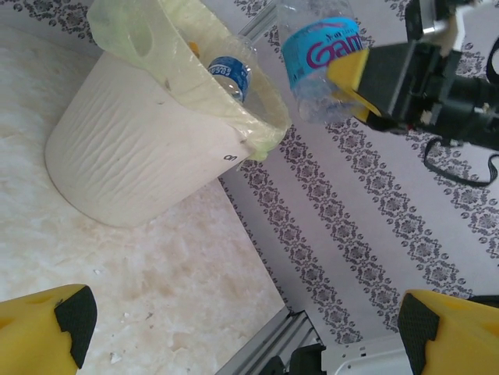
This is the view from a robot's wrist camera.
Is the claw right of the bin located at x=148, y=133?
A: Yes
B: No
A

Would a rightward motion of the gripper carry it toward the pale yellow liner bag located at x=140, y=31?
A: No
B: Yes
A

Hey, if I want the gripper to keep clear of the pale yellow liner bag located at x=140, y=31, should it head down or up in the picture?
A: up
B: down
B

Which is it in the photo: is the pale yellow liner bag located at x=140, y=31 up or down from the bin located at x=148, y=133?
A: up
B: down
A

